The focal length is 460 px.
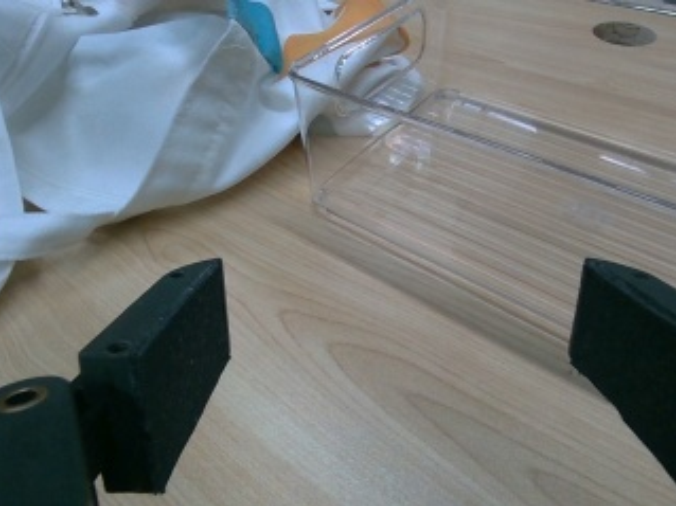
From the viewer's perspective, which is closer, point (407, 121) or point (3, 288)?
point (407, 121)

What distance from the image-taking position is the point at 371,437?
0.552 feet

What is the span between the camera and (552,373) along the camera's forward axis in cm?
18.0

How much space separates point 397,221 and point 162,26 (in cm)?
20.3

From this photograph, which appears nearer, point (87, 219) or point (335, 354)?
point (335, 354)

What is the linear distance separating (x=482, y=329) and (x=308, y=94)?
12.7cm

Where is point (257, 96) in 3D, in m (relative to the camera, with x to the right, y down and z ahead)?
(-0.043, -0.084, 0.249)

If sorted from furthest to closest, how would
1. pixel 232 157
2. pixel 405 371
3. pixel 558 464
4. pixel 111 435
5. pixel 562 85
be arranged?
pixel 562 85 > pixel 232 157 > pixel 405 371 > pixel 558 464 > pixel 111 435

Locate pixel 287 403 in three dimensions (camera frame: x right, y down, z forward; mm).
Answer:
(-20, 59, 180)

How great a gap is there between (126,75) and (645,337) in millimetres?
315

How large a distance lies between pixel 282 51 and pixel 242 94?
0.06 m

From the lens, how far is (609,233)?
0.746 feet

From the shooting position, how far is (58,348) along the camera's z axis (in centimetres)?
20.6

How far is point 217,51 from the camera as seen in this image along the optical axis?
0.21 m

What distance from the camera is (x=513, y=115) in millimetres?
304

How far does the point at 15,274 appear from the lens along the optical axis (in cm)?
24.0

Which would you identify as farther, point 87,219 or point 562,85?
point 562,85

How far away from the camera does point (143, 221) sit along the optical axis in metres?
0.26

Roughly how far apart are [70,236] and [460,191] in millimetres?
202

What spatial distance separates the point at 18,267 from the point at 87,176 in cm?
6.6

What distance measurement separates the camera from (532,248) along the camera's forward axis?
22.4 cm

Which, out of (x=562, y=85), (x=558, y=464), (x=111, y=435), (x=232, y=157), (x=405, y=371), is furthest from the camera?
(x=562, y=85)

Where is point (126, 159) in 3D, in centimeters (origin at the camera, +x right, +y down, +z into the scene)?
(-12.6, -5.6, 27.9)
